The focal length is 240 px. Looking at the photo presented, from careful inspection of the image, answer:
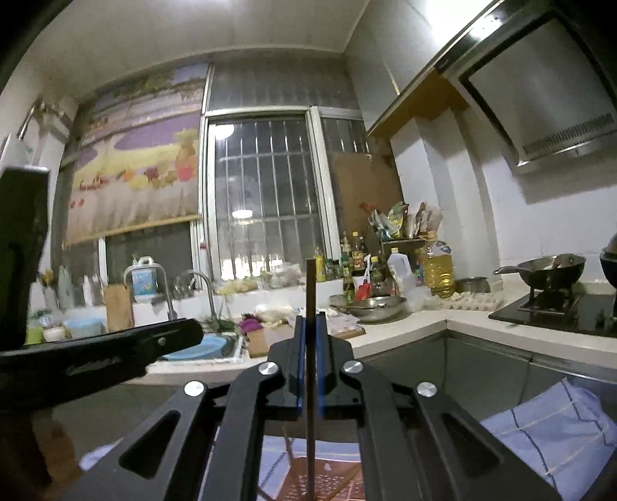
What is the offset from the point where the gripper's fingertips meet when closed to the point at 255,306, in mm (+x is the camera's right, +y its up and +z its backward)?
(-247, -159, -910)

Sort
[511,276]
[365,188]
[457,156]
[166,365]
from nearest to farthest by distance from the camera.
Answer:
[166,365] < [511,276] < [457,156] < [365,188]

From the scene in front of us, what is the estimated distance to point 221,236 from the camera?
4.306 ft

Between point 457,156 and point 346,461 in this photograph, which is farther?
point 457,156

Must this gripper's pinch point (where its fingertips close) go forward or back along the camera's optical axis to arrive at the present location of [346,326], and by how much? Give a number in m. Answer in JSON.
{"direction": "forward", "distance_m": 0.657}

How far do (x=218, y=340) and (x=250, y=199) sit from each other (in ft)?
2.929

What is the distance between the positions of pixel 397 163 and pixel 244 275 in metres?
1.171

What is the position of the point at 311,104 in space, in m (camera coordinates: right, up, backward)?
(0.009, 1.108, -1.388)

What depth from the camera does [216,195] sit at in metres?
1.328

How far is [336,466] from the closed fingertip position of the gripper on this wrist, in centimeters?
24.7

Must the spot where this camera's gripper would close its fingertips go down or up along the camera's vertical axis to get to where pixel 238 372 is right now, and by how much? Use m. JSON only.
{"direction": "down", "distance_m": 0.267}

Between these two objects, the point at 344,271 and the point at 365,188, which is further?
the point at 365,188

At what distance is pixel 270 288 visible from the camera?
1170 mm

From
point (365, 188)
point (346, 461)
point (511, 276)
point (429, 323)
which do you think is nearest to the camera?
point (346, 461)

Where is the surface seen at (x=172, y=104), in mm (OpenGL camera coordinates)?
(-926, 1070, -1123)

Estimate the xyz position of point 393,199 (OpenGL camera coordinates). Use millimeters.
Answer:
(532, 413, -1427)

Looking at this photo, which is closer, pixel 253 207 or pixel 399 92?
pixel 399 92

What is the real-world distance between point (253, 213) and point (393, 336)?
1.072m

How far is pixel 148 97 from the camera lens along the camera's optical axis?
1.071 m

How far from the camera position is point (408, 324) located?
2.575ft

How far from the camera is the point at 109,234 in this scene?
3.337ft

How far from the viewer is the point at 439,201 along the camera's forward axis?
1069 mm

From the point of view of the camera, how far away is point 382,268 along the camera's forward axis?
3.624ft

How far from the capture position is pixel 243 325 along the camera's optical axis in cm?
92.2

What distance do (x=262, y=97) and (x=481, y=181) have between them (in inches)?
57.23

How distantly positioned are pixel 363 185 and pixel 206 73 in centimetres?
142.7

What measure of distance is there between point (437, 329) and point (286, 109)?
152.5 cm
